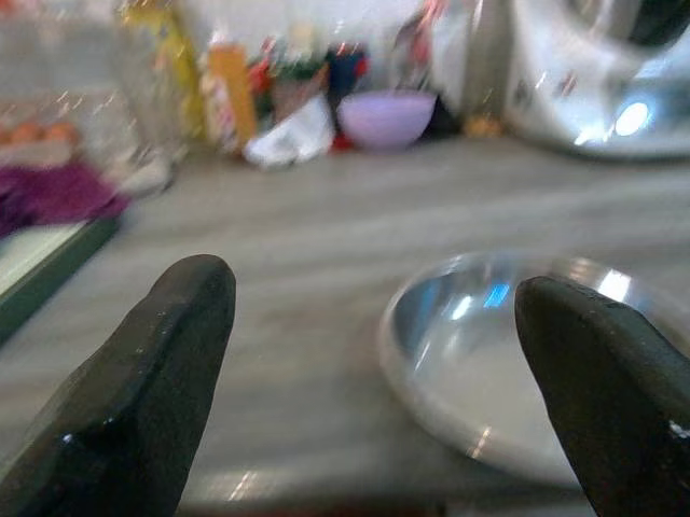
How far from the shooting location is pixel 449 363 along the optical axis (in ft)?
0.782

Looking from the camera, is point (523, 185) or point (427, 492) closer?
point (427, 492)

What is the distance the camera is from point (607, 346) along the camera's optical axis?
0.231ft

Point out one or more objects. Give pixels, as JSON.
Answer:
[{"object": "bowl", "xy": [516, 365]}]

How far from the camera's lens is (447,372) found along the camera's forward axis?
23.3 cm

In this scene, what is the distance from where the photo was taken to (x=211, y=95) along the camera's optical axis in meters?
0.583

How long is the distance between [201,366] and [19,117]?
30.57 inches

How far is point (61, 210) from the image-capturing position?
408mm

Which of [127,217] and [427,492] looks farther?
[127,217]

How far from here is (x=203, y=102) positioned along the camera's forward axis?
0.619 m

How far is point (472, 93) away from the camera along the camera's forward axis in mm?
723

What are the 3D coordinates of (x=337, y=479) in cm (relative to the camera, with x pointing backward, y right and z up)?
(-18.9, -0.4, -9.6)

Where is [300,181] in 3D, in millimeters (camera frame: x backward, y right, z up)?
(-548, -59, 96)

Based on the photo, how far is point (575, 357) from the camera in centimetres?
7.9

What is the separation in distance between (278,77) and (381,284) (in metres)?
0.426

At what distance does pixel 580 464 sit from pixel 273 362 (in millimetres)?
198

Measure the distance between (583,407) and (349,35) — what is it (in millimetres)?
734
